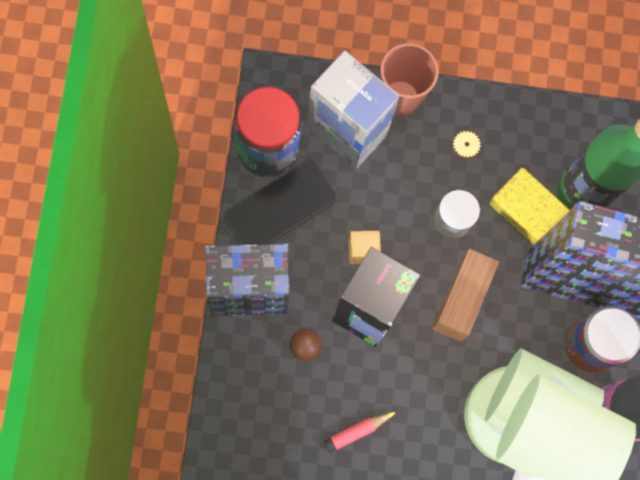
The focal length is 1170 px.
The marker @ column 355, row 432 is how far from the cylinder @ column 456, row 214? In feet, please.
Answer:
About 1.0 ft.
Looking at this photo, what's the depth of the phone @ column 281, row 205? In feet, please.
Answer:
About 5.3 ft.
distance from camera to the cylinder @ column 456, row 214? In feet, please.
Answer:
About 5.2 ft.
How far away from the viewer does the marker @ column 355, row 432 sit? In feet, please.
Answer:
About 5.1 ft.
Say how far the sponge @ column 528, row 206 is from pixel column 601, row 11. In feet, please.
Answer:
About 3.1 ft.
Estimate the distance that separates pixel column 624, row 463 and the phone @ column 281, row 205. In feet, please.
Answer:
About 2.1 ft.
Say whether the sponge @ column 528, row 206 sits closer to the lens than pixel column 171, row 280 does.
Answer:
Yes.
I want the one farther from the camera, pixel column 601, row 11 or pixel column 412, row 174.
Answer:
Pixel column 601, row 11.
